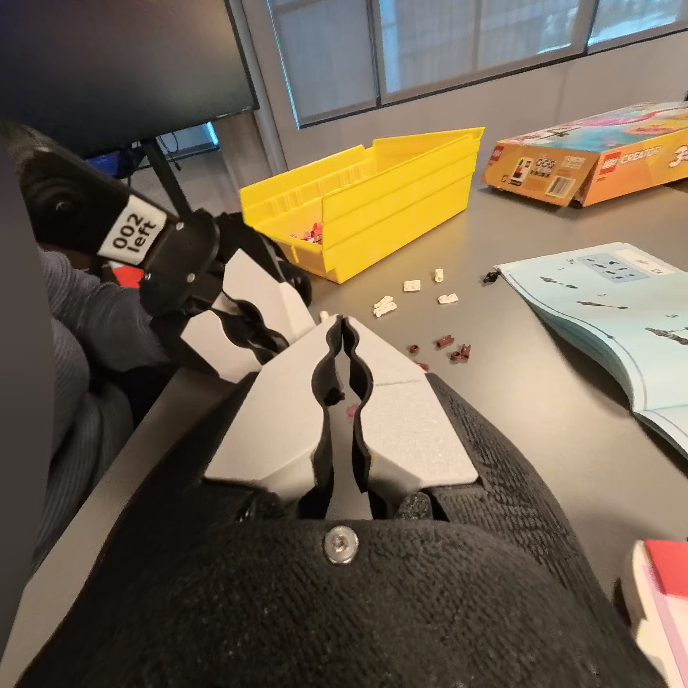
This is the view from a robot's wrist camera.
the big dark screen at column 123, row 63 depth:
117.3 centimeters
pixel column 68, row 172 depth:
13.0 centimeters
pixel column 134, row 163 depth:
144.7 centimeters
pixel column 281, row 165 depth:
249.8 centimeters
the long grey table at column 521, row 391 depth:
19.0 centimeters
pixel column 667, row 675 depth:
8.4 centimeters
